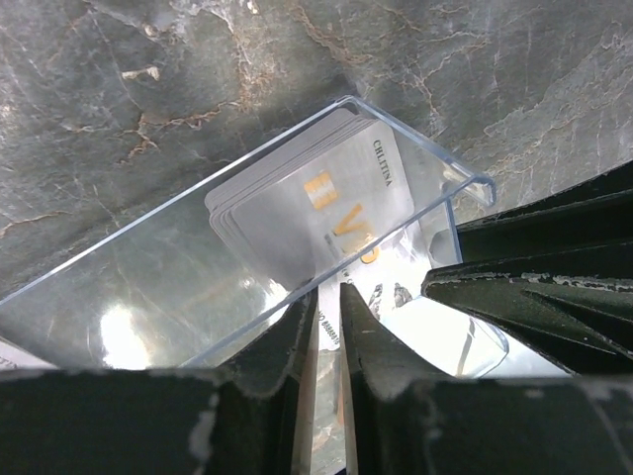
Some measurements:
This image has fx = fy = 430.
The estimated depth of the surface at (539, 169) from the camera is 20.2 centimetres.
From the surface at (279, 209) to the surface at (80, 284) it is 7.1 centimetres.
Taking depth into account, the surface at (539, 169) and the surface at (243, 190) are 14.9 centimetres apart.
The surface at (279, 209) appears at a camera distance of 13.0 centimetres.
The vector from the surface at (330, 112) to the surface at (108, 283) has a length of 9.3 centimetres.
